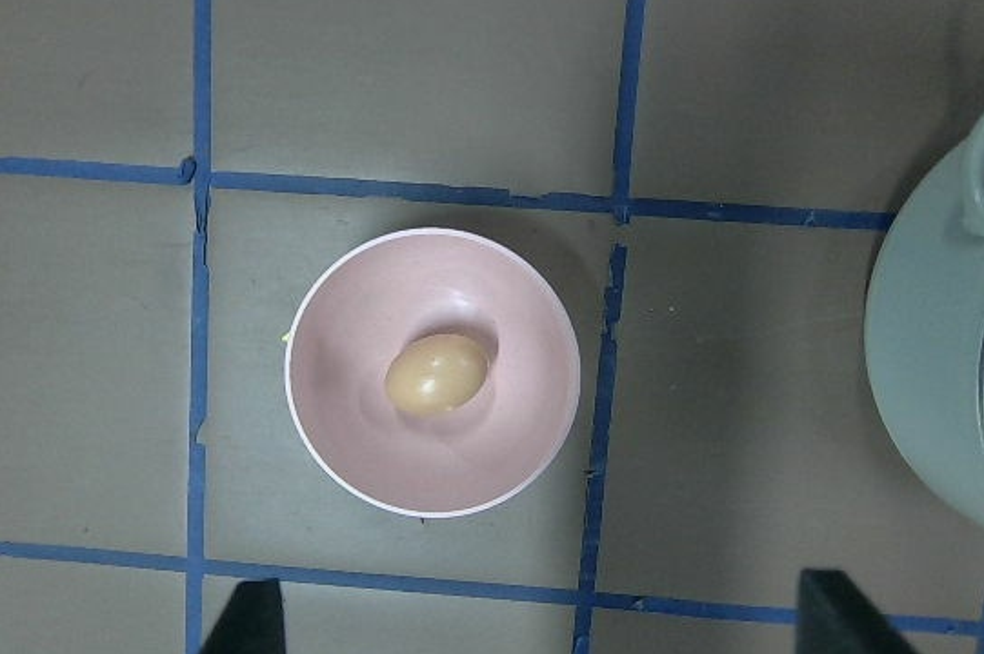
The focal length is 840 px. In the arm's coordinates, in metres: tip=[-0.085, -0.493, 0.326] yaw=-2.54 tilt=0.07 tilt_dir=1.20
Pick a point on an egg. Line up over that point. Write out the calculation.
Egg: pixel (437, 376)
Spot straight below the gripper: (522, 321)
Gap right in the picture ≈ -0.045 m
Gap up in the picture ≈ -0.027 m
Picture right, in the arm's axes = (cos(yaw), sin(yaw)) = (cos(-2.54), sin(-2.54)) = (-0.824, -0.566)
Picture up, in the arm's axes = (-sin(yaw), cos(yaw)) = (0.566, -0.824)
Move = gap right × picture right + gap up × picture up = -0.045 × (-0.824, -0.566) + (-0.027) × (0.566, -0.824) = (0.022, 0.048) m
New position = tip + move = (-0.085, -0.493) + (0.022, 0.048) = (-0.063, -0.445) m
Distance to move = √(0.022² + 0.048²) = 0.053 m
Lined up already (within 0.02 m)? 0.053 ≥ 0.02, so no
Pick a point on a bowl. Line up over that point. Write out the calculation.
Bowl: pixel (339, 406)
Spot straight below the gripper: (522, 321)
Gap right in the picture ≈ -0.102 m
Gap up in the picture ≈ -0.045 m
Picture right, in the arm's axes = (cos(yaw), sin(yaw)) = (cos(-2.54), sin(-2.54)) = (-0.824, -0.566)
Picture up, in the arm's axes = (-sin(yaw), cos(yaw)) = (0.566, -0.824)
Move = gap right × picture right + gap up × picture up = -0.102 × (-0.824, -0.566) + (-0.045) × (0.566, -0.824) = (0.059, 0.095) m
New position = tip + move = (-0.085, -0.493) + (0.059, 0.095) = (-0.026, -0.398) m
Distance to move = √(0.059² + 0.095²) = 0.112 m
Lined up already (within 0.02 m)? 0.112 ≥ 0.02, so no
